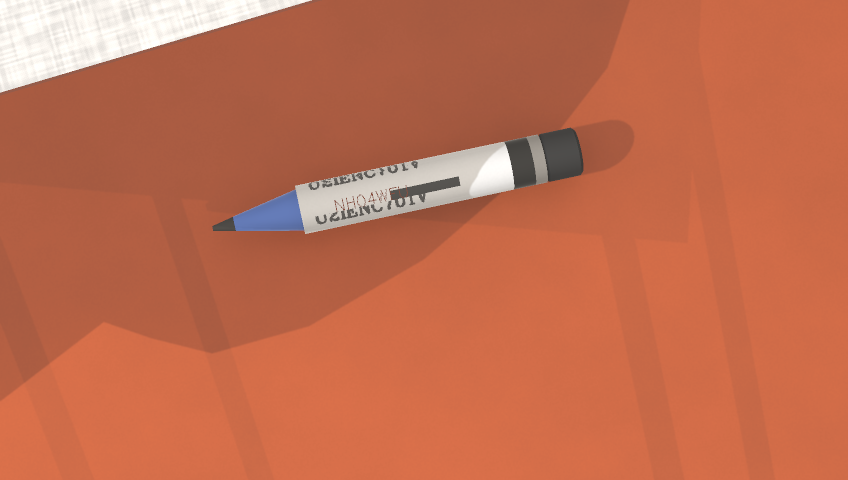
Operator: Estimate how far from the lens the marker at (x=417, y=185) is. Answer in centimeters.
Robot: 64.2 cm
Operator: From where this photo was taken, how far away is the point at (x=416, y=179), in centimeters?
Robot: 64.3 cm
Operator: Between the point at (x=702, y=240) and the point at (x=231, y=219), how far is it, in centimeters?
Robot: 16.3 cm
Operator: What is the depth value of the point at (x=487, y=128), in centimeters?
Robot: 66.6 cm
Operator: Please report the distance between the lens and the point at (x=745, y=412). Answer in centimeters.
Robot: 63.8 cm
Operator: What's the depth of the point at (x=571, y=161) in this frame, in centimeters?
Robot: 64.6 cm
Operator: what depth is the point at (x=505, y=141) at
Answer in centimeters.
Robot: 65.2 cm
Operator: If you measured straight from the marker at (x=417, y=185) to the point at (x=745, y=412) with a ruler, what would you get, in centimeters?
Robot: 13.5 cm
